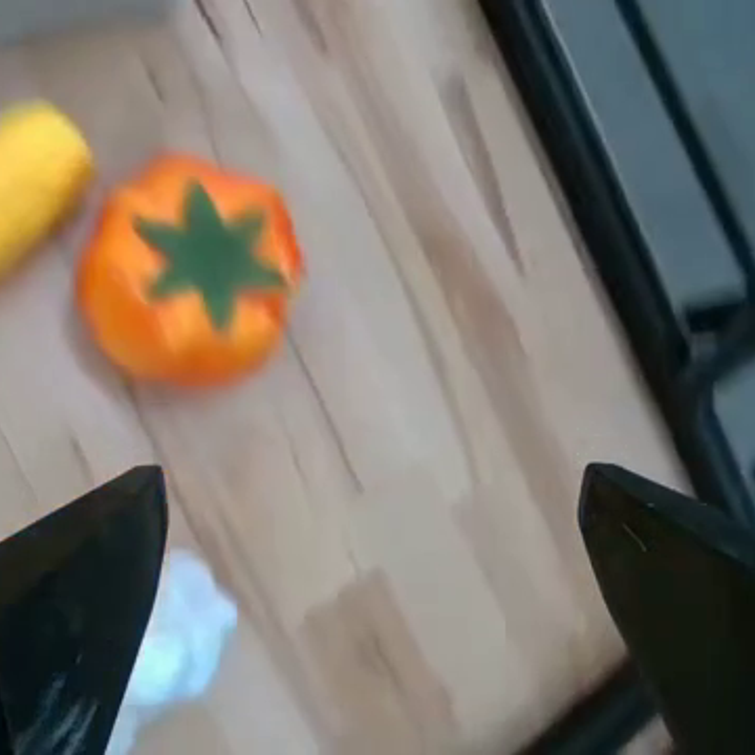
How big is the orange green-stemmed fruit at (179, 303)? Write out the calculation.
Actual span ≈ 7.4 cm
Edge pixels: (154, 379), (224, 170)
Span in the image = sqrt((224 - 154)^2 + (379 - 170)^2) = 220 px
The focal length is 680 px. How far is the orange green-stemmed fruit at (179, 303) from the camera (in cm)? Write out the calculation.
Depth = focal length * actual span / span in the image = 680 * 7.4 / 220 = 22.9 cm
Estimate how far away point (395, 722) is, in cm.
28.2
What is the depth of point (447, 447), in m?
0.310
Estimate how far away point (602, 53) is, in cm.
156.4
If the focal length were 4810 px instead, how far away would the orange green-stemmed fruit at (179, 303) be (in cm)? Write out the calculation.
Depth = focal length * actual span / span in the image = 4810 * 7.4 / 220 = 161.8 cm
